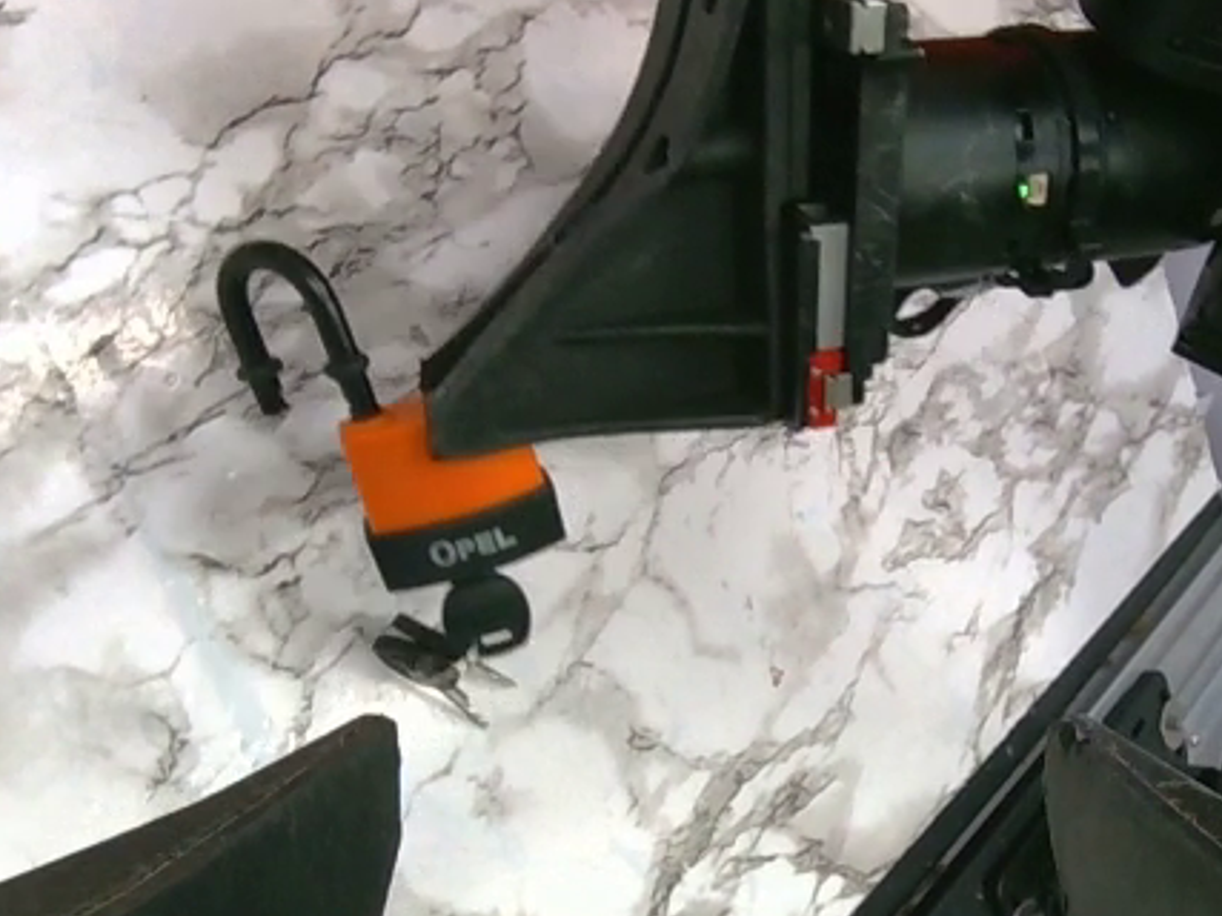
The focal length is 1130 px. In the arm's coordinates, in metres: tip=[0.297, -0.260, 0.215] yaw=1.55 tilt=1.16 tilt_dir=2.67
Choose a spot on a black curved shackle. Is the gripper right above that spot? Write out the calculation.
Black curved shackle: pixel (258, 256)
Going straight down, the gripper lands at: (206, 727)
Error right in the picture: about -0.001 m
Error up in the picture: about 0.118 m
Picture right, in the arm's axes = (cos(yaw), sin(yaw)) = (cos(1.55), sin(1.55)) = (0.021, 1.000)
Picture up, in the arm's axes = (-sin(yaw), cos(yaw)) = (-1.000, 0.021)
Move = error right * picture right + error up * picture up = -0.001 * (0.021, 1.000) + 0.118 * (-1.000, 0.021) = (-0.118, 0.001) m
Goal = tip + move = (0.297, -0.260) + (-0.118, 0.001) = (0.179, -0.259) m
Length of the move = sqrt((-0.118)^2 + 0.001^2) = 0.118 m
Lined up (within 0.02 m)? 0.118 >= 0.02, so no
